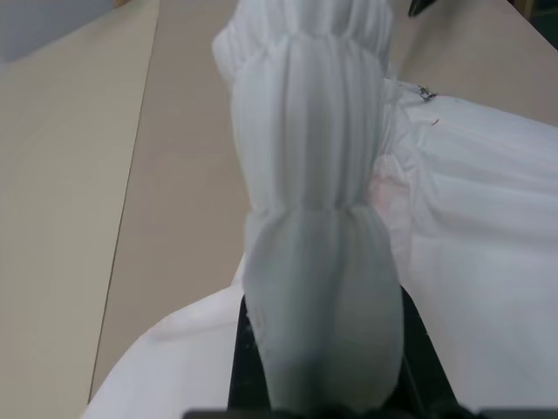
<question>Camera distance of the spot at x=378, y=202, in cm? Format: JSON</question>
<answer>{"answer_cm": 21.5}</answer>
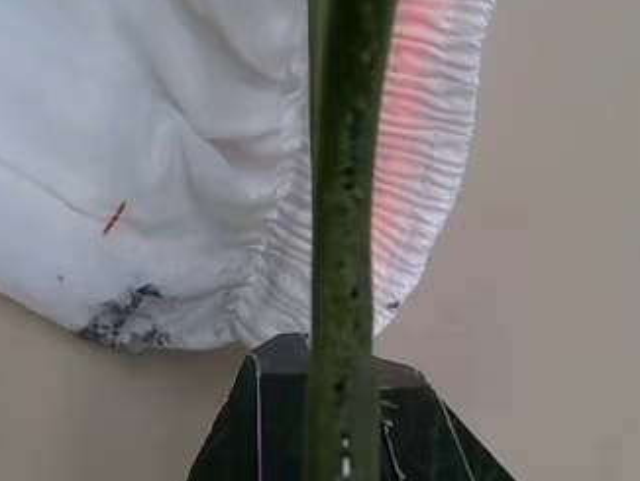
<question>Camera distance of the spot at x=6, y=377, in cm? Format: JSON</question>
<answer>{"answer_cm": 16.5}</answer>
